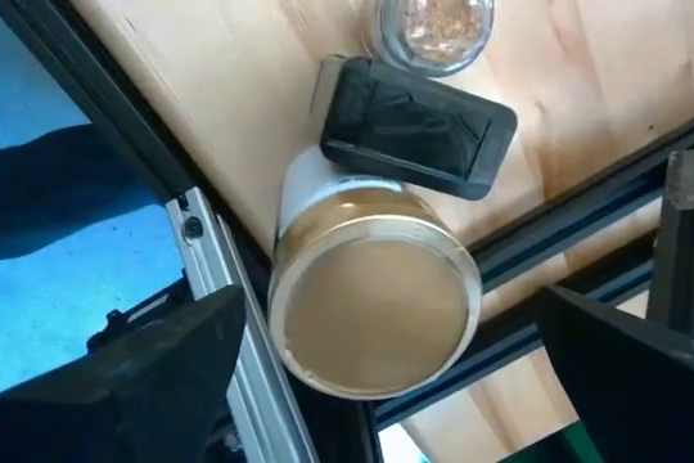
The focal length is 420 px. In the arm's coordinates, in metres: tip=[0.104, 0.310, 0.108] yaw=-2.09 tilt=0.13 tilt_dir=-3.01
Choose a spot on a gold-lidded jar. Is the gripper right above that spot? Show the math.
Gold-lidded jar: at (373, 302)
Spot straight below the gripper: (398, 300)
Offset right in the image ≈ -0.006 m
Offset up in the image ≈ -0.001 m
Image right, in the arm's axes = (cos(yaw), sin(yaw)) = (cos(-2.09), sin(-2.09)) = (-0.496, -0.868)
Image up, in the arm's axes = (-sin(yaw), cos(yaw)) = (0.868, -0.496)
Move = offset right × image right + offset up × image up = -0.006 × (-0.496, -0.868) + (-0.001) × (0.868, -0.496) = (0.002, 0.006) m
New position = tip + move = (0.104, 0.310) + (0.002, 0.006) = (0.106, 0.316) m
Length of the move = √(0.002² + 0.006²) = 0.006 m
Lined up (within 0.02 m)? 0.006 < 0.02, so yes
